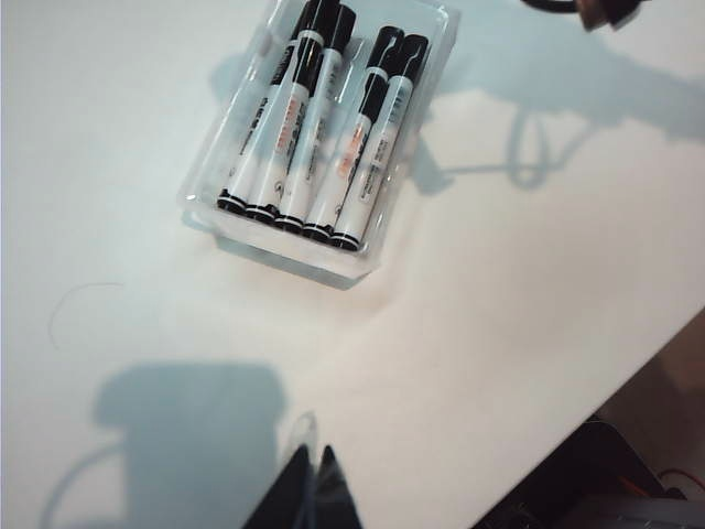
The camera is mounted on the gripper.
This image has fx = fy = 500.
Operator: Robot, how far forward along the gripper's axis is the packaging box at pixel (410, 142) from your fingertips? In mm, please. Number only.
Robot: 230
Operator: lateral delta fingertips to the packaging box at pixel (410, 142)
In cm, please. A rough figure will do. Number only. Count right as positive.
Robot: 4
